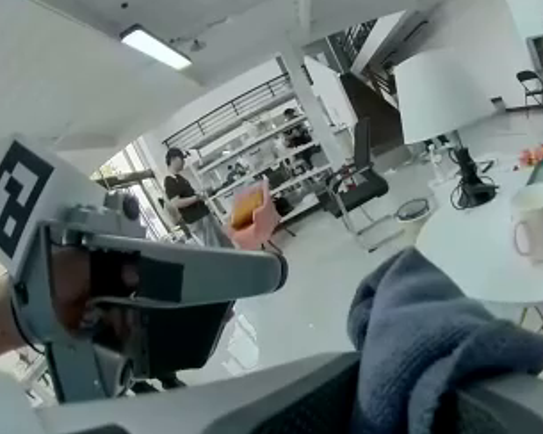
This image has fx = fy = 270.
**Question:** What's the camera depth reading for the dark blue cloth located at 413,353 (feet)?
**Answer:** 0.2

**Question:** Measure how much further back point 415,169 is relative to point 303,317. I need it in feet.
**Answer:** 4.5

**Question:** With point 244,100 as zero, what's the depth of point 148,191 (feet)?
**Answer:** 2.6

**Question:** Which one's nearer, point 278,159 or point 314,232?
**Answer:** point 314,232

